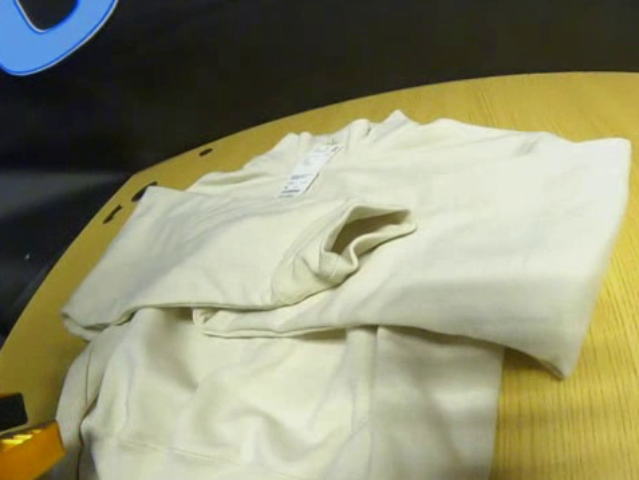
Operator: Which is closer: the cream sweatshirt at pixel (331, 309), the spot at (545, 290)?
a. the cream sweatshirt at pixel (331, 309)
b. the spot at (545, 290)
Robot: b
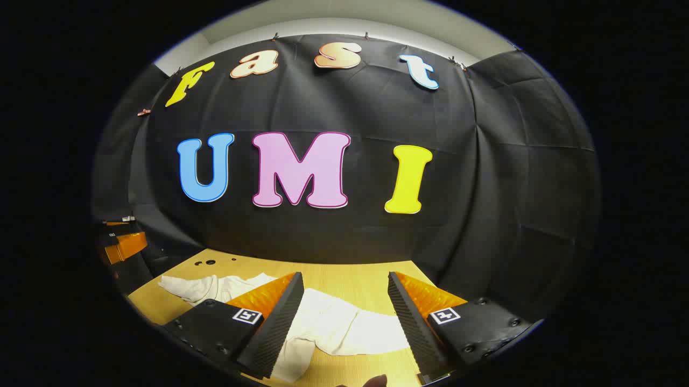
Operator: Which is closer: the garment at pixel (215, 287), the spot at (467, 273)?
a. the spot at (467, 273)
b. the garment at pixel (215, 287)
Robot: b
